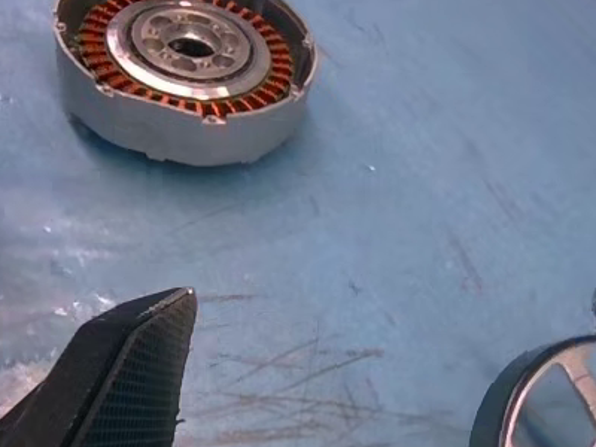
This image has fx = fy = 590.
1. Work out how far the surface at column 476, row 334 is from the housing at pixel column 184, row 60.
Straight line: 5.8 inches.
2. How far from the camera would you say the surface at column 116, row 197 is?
Maybe 8.5 inches.
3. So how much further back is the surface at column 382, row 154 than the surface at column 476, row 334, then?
About 2.0 inches.
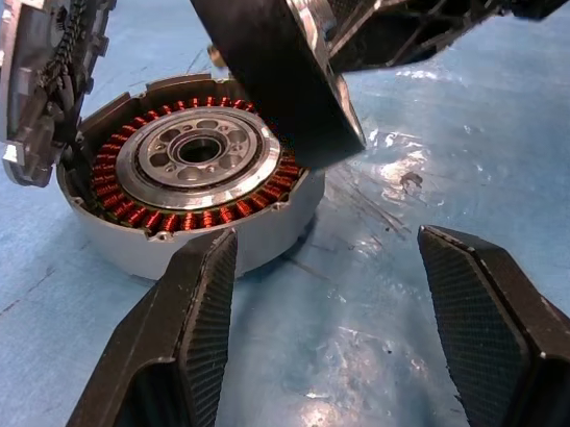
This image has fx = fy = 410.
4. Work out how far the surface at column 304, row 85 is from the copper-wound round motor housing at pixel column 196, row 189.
Straight line: 2.6 inches.
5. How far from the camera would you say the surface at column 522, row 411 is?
Maybe 2.5 inches.
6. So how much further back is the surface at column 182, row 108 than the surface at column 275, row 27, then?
About 3.7 inches.
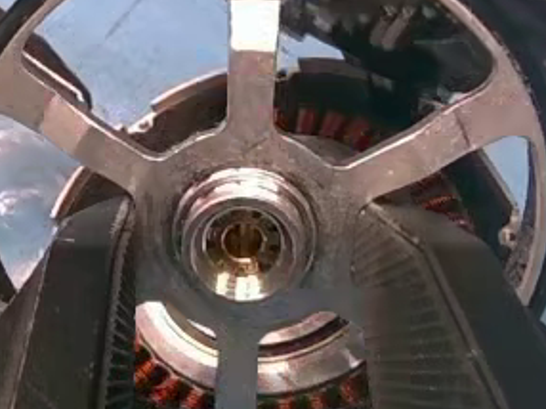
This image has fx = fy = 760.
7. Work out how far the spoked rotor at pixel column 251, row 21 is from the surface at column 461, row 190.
Straight line: 2.0 inches.
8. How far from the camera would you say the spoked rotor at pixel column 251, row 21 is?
Maybe 3.6 inches.
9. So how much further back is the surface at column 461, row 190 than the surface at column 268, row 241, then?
About 1.0 inches.
